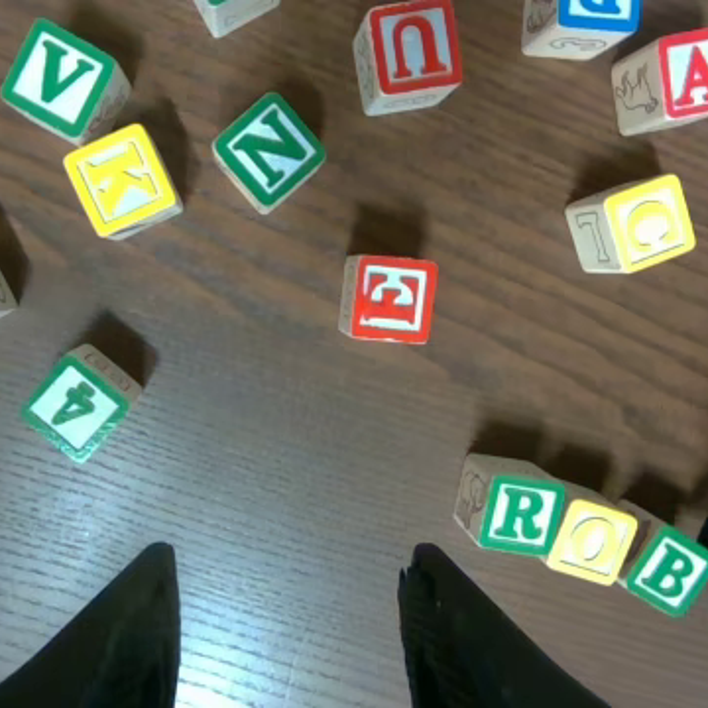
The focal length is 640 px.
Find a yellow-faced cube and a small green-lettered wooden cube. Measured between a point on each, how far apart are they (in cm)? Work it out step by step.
Yellow-faced cube: pixel (130, 199), depth ≈ 22.0 cm
Small green-lettered wooden cube: pixel (81, 402), depth ≈ 22.8 cm
Offset across the image ≈ 7.3 cm
Depth offset = 22.8 - 22.0 = 0.8 cm
Distance = √(offset across the image² + depth offset²) = √(7.3² + 0.8²) = 7.3 cm
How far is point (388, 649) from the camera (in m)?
0.28
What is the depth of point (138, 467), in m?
0.26
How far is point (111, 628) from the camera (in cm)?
6.8
